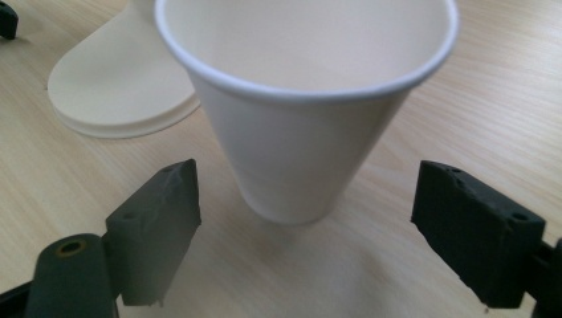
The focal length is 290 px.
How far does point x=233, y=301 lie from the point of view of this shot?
Somewhere near 0.118 meters.
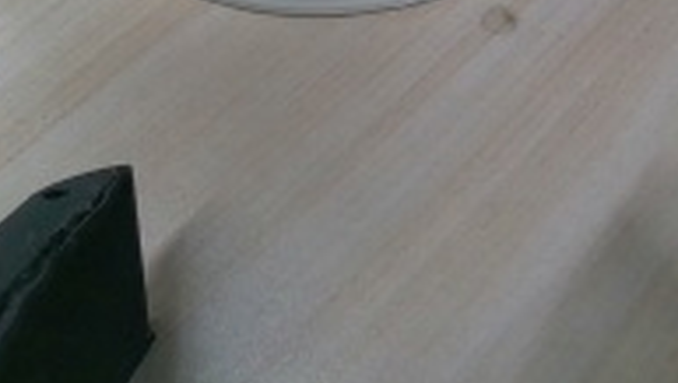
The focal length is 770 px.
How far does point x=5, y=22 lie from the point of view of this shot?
Somewhere near 0.131 meters.
